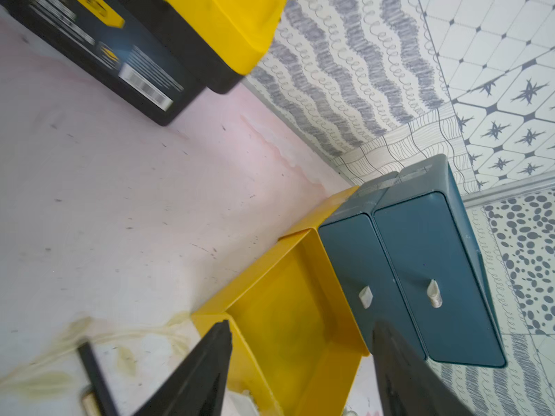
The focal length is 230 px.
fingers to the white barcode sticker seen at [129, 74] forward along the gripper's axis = 17.2 centimetres
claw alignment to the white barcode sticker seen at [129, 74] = left by 15.4 centimetres, then up by 9.0 centimetres
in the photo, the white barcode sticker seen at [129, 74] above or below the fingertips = above
